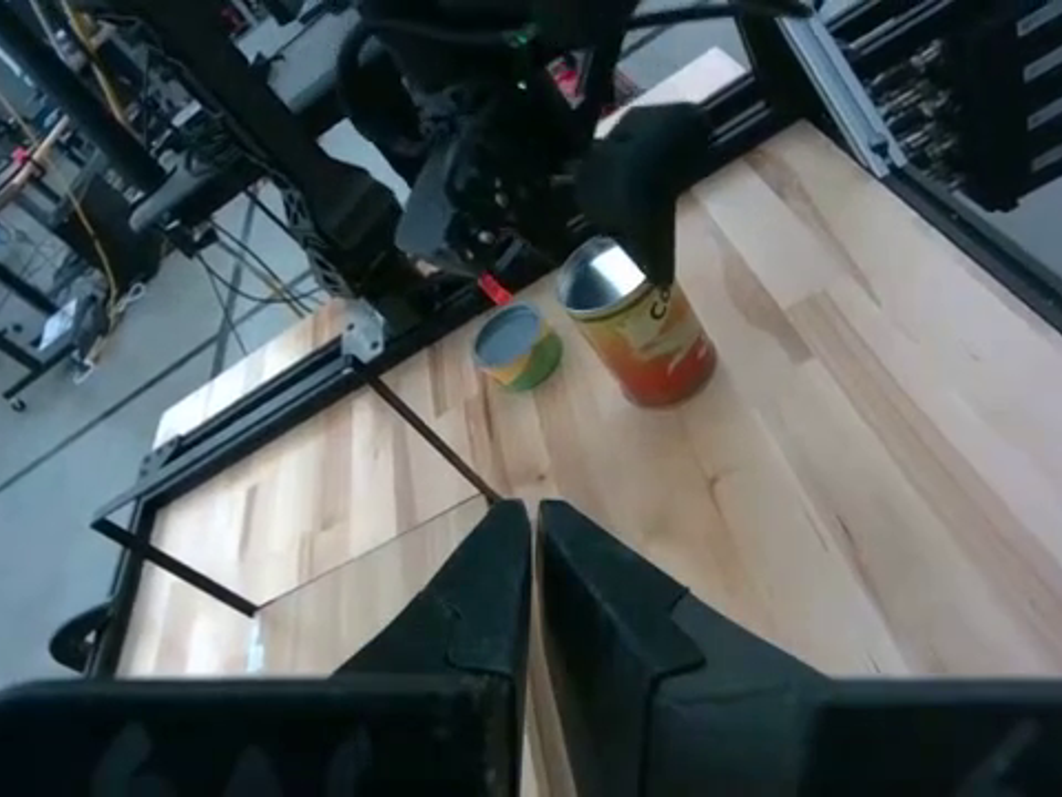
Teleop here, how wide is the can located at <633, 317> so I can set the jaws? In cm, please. roughly 6.0 centimeters
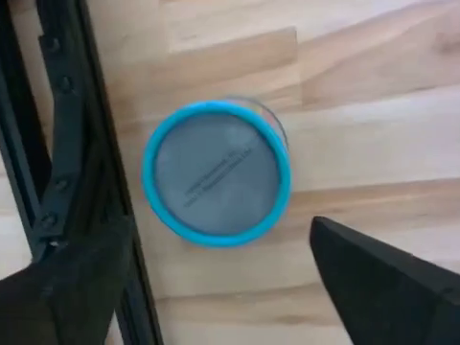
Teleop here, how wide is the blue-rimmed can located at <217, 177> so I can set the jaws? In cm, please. roughly 6.5 centimeters
